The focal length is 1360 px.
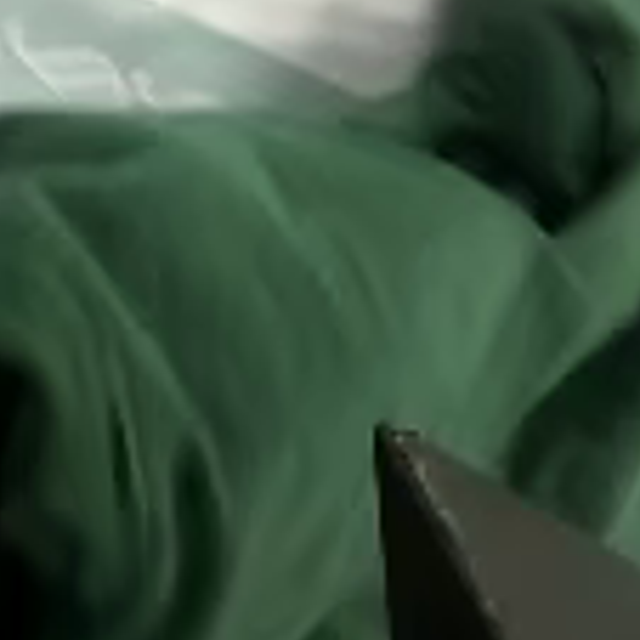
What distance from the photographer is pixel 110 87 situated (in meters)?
0.272

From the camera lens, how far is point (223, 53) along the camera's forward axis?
0.298 metres

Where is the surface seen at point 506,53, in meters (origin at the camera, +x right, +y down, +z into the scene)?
(0.052, -0.074, 0.380)

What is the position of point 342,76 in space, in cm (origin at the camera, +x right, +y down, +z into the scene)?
(0.6, -6.0, 33.4)

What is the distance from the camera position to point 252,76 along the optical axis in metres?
0.306

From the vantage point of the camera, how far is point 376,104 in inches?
13.68

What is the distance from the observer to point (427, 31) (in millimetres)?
360

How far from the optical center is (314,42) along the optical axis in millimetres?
323

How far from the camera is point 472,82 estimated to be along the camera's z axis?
37.8 centimetres

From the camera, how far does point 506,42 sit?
38.0cm

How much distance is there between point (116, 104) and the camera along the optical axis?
0.274 m
